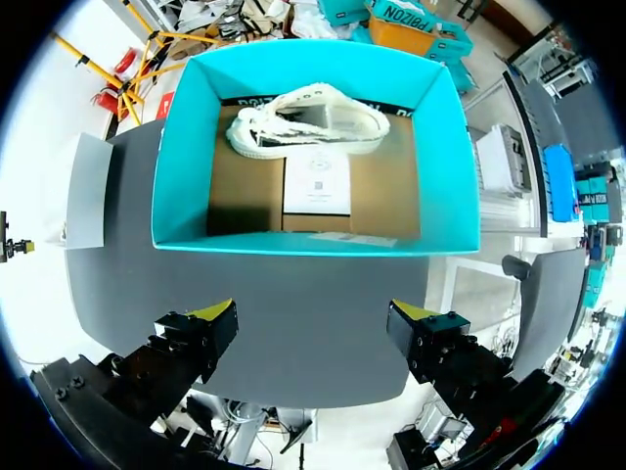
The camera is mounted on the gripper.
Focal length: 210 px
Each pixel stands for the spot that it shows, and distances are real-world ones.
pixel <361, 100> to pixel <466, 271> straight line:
0.814 m
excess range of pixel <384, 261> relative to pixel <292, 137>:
0.071 m
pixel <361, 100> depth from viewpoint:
0.314 m
